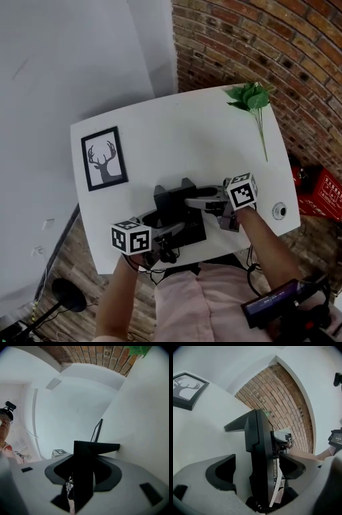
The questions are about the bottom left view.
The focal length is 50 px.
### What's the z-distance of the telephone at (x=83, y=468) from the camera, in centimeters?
roughly 8.7 cm

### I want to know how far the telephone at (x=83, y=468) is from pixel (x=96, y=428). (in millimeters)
roughly 400 mm

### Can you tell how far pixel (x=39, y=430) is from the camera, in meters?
roughly 0.990 m

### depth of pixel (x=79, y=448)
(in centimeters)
roughly 8.5 cm

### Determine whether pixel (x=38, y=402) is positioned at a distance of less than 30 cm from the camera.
no

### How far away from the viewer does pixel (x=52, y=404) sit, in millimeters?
roughly 697 mm

